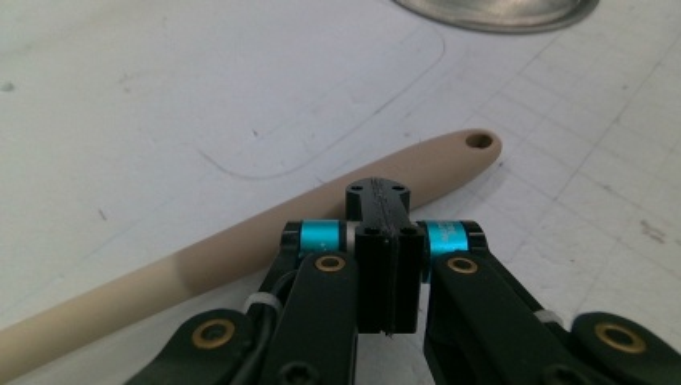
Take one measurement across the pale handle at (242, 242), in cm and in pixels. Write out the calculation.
Real size ≈ 1.3 cm
Edges: (235, 226), (254, 270)
Size in pixels = √((254 − 235)² + (270 − 226)²) = 48 px
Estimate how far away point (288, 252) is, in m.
0.080
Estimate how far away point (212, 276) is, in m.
0.092
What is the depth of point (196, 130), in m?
0.151
